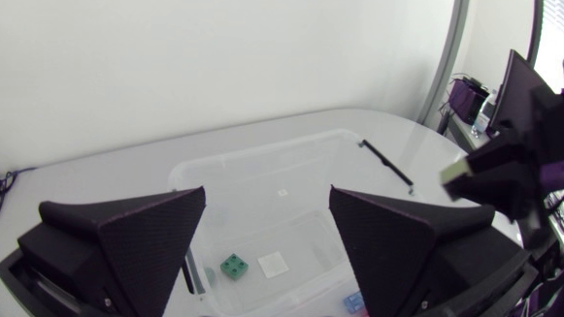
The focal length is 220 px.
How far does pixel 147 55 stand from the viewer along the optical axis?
0.38m

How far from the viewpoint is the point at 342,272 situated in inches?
6.76

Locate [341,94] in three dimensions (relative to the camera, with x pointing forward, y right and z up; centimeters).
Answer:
(78.2, 22.6, 23.6)

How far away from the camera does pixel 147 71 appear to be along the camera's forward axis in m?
0.40

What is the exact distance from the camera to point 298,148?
0.32 metres

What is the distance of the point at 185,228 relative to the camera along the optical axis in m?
0.09

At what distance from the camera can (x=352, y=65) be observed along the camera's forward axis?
2.357 ft

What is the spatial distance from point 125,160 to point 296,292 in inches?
19.84

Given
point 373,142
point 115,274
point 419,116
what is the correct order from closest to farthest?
point 115,274 < point 373,142 < point 419,116

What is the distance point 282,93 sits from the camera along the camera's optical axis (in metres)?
0.65

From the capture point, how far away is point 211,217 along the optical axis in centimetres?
30.3

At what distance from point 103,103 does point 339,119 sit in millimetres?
712

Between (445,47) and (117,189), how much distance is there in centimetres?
116.9

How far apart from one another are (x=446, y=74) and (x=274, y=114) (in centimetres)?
73.1

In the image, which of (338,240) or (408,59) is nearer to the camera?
(338,240)

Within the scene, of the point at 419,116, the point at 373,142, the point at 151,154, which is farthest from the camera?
the point at 419,116

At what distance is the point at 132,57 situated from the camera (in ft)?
1.19

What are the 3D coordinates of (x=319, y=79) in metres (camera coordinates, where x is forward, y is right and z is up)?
(0.682, 0.127, 0.259)

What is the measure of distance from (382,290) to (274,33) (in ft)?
1.89

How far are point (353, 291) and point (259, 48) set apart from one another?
57.5 centimetres

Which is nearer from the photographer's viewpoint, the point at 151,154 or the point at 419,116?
the point at 151,154

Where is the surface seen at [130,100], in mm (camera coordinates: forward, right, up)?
(421, -360, 131)

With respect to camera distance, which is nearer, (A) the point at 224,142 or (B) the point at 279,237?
(B) the point at 279,237
